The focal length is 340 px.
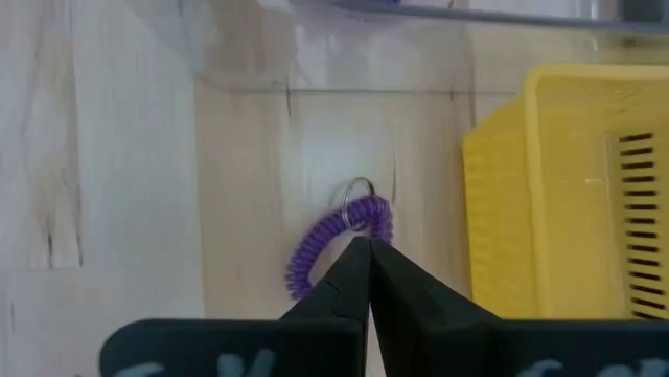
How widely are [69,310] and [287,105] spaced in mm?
117

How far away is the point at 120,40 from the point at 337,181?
10.4 cm

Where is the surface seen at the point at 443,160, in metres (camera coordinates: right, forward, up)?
(0.052, 0.163, 0.014)

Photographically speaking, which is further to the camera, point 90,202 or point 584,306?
point 584,306

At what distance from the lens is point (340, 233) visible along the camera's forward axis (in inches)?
5.92

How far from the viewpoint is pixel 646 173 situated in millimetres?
167

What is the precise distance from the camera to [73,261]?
0.129 m

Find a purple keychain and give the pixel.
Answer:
(333,248)

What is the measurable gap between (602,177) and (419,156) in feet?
0.338

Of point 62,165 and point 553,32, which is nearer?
point 62,165

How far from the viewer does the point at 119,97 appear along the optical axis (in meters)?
0.134

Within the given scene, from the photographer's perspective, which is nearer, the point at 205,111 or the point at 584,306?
the point at 205,111

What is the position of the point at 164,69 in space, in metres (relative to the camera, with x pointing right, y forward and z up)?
(-0.070, 0.138, 0.049)

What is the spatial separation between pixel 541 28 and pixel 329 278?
180mm

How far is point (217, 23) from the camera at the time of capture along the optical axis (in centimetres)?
14.2

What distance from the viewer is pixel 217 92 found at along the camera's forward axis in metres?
0.142

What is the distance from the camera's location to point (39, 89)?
0.128 meters

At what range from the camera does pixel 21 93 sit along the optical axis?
12.7 cm
